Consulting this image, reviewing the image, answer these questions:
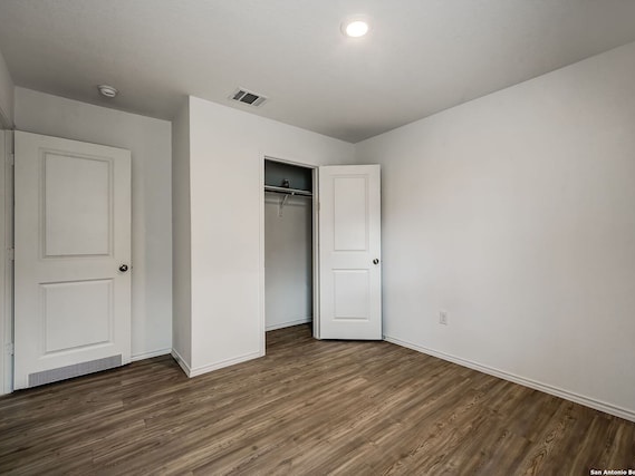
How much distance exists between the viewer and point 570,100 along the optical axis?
6.71ft

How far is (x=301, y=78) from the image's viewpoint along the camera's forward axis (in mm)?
2306

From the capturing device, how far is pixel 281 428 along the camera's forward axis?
1.81m

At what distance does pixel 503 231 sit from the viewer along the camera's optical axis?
7.86 feet

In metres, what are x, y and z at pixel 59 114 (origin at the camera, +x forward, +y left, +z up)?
(2.63, 2.22, 1.07)

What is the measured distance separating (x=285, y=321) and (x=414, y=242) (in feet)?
6.71

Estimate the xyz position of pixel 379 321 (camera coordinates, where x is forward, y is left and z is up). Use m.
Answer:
(3.34, -0.73, -0.96)

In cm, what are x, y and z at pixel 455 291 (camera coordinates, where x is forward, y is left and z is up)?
(272, -132, -51)

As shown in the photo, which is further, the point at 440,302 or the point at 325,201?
the point at 325,201

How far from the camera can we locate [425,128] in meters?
2.99

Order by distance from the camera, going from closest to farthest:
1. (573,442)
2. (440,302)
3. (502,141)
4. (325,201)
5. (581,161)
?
(573,442) < (581,161) < (502,141) < (440,302) < (325,201)

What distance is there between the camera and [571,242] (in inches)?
80.1

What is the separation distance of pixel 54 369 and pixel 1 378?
0.95 feet

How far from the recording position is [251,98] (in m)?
2.63

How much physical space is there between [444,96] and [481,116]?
14.7 inches

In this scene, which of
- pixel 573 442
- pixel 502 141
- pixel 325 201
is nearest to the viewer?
pixel 573 442

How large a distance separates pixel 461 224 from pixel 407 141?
111 centimetres

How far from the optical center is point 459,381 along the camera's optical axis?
236 cm

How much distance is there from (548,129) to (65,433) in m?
3.86

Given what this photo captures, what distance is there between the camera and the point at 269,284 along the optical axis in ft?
12.8

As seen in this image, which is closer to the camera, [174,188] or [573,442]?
[573,442]

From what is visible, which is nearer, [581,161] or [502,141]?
[581,161]

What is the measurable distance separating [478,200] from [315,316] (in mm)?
2159
